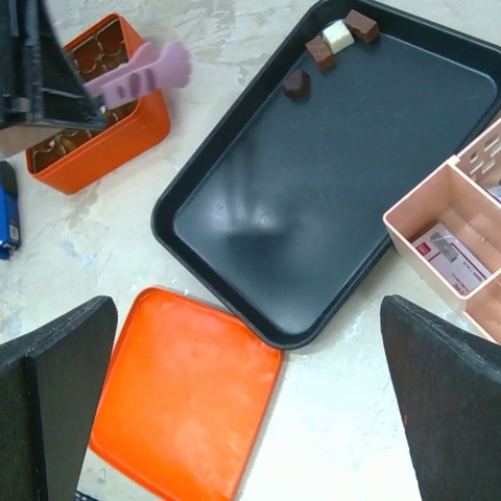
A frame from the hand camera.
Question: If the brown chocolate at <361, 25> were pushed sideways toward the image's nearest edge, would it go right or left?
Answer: right

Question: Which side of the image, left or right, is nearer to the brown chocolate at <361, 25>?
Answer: right

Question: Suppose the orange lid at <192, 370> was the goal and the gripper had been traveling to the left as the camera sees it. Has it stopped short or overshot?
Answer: stopped short

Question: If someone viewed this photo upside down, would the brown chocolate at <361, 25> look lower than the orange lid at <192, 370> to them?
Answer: yes

